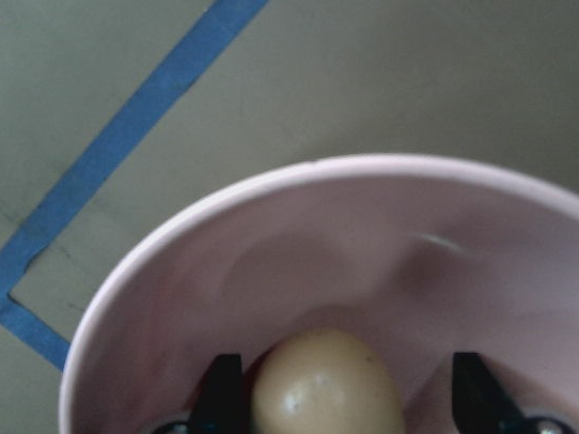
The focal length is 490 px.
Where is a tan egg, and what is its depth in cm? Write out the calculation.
Location: (324, 393)
Edges: (253, 390), (396, 390)
Span in the image = 396 - 253 = 143 px
Physical span: about 3.7 cm
Distance from the camera = focal length * physical span / span in the image = 490 * 3.7 / 143 = 12.7 cm
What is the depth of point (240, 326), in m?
0.143
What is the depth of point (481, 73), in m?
0.133
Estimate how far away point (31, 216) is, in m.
0.148
